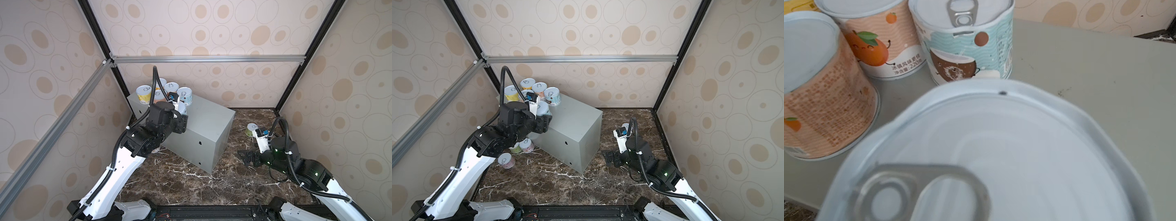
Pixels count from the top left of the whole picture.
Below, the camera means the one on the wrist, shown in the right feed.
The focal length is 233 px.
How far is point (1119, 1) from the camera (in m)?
0.66
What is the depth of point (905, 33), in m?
0.18
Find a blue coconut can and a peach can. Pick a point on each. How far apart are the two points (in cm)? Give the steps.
Blue coconut can: pixel (963, 29), depth: about 14.3 cm
Peach can: pixel (868, 14), depth: about 15.6 cm
Offset across the image: about 6.6 cm
Depth offset = 15.6 - 14.3 = 1.3 cm
Distance = sqrt(offset across the image^2 + depth offset^2) = sqrt(6.6^2 + 1.3^2) = 6.7 cm
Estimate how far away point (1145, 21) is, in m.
0.75
